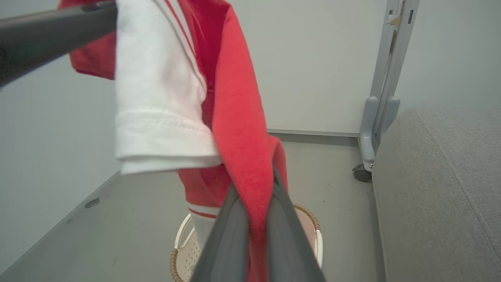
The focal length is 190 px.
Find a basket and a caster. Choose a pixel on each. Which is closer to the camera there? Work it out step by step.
Basket: pixel (183, 257), depth: about 42.3 cm
Caster: pixel (362, 175), depth: about 65.6 cm
Comparison: 42.3 < 65.6
Answer: basket
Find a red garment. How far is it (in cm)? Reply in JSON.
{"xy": [232, 107], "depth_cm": 9.3}
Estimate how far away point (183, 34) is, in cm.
10.2
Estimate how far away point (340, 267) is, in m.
0.466
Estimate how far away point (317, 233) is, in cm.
38.9
